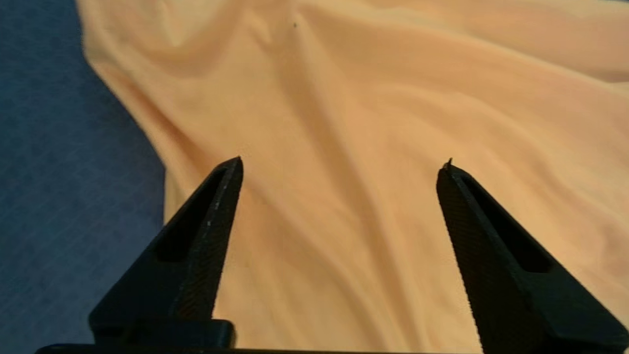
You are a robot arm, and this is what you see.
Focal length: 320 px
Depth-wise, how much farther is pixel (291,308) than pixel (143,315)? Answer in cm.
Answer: ~12.3 cm.
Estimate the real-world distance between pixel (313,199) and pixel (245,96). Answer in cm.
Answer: ~6.8 cm.
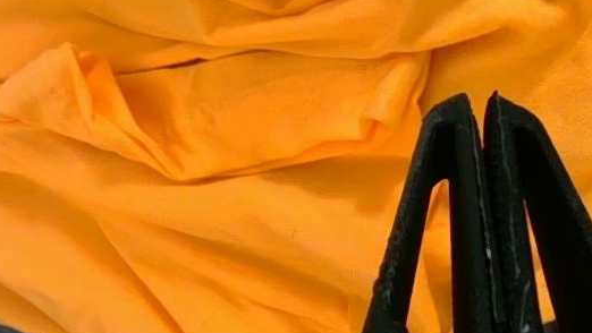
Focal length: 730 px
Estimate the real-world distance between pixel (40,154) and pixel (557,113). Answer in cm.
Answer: ~18.7 cm.
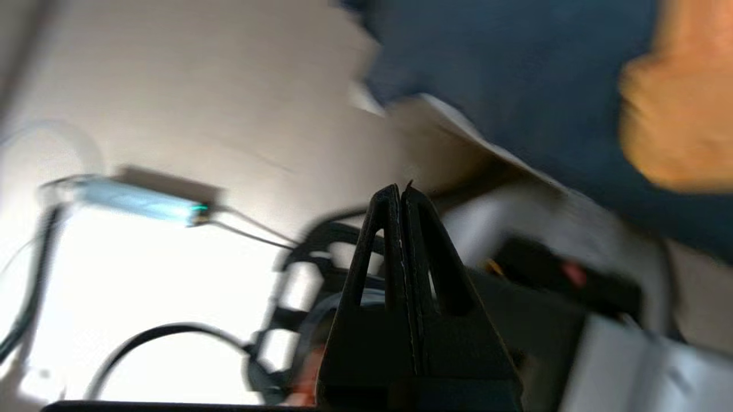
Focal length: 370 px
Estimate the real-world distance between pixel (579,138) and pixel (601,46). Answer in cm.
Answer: ~10.2 cm.
